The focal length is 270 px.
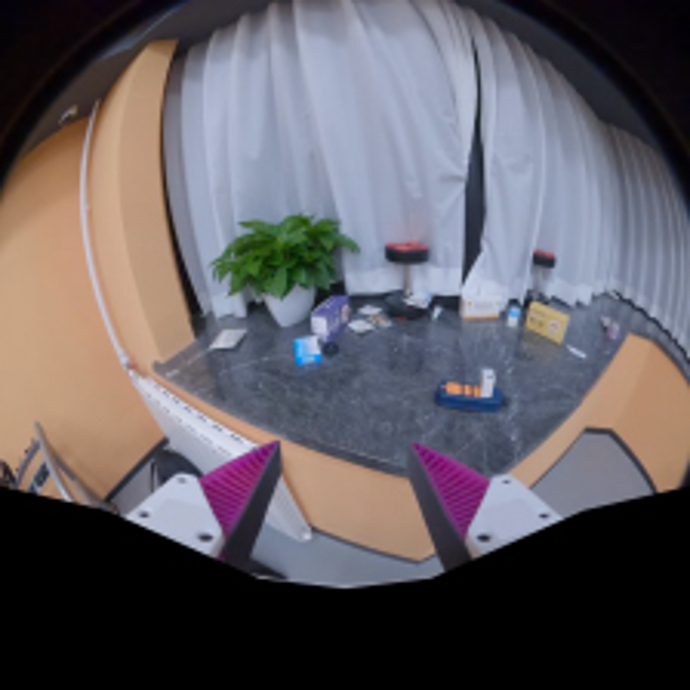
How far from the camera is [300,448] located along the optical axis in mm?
602

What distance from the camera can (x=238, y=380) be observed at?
74.9cm

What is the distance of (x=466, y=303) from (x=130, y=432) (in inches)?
81.58

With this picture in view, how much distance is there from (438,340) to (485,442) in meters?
0.424

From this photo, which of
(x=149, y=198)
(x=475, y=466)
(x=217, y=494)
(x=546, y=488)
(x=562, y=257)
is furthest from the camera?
(x=546, y=488)

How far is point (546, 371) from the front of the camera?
2.154ft

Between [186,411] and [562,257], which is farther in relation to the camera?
[562,257]

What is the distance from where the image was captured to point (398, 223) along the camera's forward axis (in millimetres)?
914

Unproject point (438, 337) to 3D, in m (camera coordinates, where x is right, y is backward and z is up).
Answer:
(0.317, -0.877, 0.023)

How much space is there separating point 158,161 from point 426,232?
1036mm

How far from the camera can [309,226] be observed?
0.838 metres

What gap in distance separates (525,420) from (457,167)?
0.817 meters

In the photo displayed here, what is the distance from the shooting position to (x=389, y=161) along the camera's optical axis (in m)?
0.737

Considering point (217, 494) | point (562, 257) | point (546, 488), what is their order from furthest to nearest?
point (546, 488)
point (562, 257)
point (217, 494)

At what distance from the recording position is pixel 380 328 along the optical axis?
3.120ft

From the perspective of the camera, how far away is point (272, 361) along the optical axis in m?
0.817

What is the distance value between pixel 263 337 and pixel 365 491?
632 millimetres

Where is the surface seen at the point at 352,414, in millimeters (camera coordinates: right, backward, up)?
(17, -615, -164)

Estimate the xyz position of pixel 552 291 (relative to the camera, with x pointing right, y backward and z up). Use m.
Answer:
(1.072, -1.059, 0.273)

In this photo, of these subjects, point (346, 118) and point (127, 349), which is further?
point (127, 349)

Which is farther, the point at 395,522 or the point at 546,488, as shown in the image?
the point at 546,488

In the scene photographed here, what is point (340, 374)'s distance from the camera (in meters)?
0.747

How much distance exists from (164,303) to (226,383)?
15.95 inches
